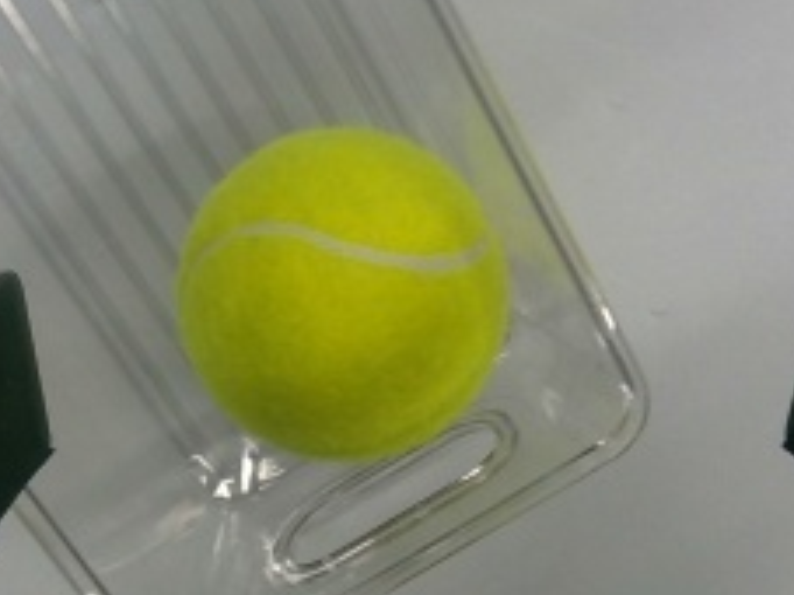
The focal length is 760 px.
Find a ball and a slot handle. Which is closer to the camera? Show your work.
Ball: at (344, 295), depth ≈ 12.7 cm
Slot handle: at (397, 498), depth ≈ 20.9 cm
Compare the depths: 12.7 < 20.9
Closer: ball
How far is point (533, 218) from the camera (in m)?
0.20
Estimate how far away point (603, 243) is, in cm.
19.9
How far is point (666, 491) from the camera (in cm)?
21.7
